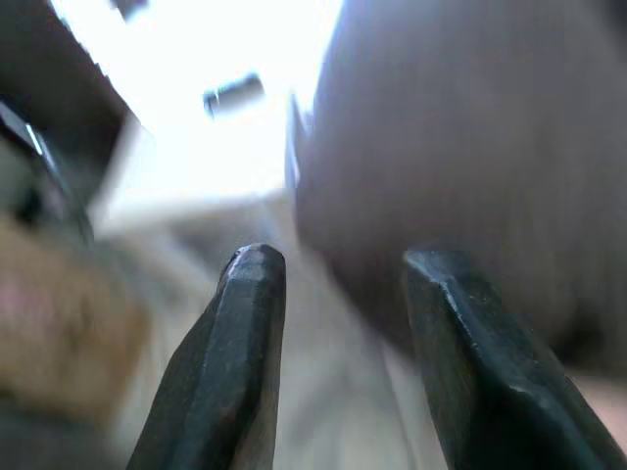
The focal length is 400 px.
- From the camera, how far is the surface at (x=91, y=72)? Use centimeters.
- 80.4 cm
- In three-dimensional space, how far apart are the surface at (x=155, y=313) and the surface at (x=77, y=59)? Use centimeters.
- 55.8 cm
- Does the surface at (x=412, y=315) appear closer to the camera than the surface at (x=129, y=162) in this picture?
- Yes
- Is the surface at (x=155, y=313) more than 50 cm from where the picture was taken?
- Yes
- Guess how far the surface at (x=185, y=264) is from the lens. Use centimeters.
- 83.1 cm
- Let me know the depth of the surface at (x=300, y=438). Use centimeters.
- 70.4 cm
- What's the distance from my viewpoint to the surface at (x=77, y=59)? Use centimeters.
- 79.2 cm
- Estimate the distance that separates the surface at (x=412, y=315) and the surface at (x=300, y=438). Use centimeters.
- 70.1 cm
